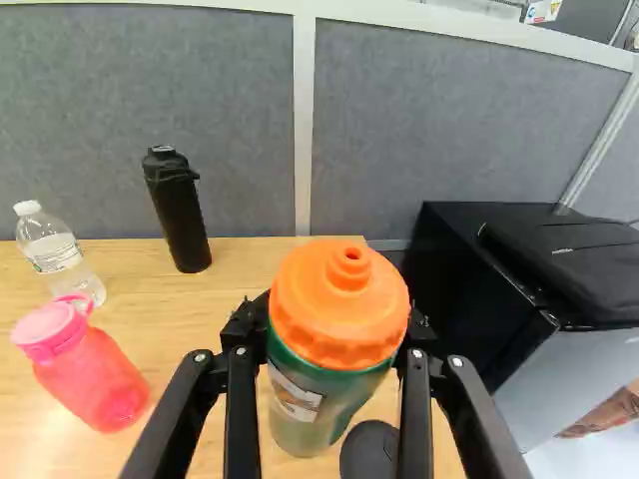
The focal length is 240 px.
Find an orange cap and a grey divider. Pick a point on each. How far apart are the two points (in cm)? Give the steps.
Orange cap: at (337, 301), depth ~ 9.4 cm
Grey divider: at (426, 117), depth ~ 55.9 cm
Offset in the image plane ~ 40.1 cm
Depth offset = 55.9 - 9.4 = 46.5 cm
Total distance = sqrt(offset in the image plane**2 + depth offset**2) = sqrt(40.1**2 + 46.5**2) = 61.4 cm
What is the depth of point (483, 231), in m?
0.52
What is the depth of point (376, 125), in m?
0.55
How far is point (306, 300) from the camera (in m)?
0.09
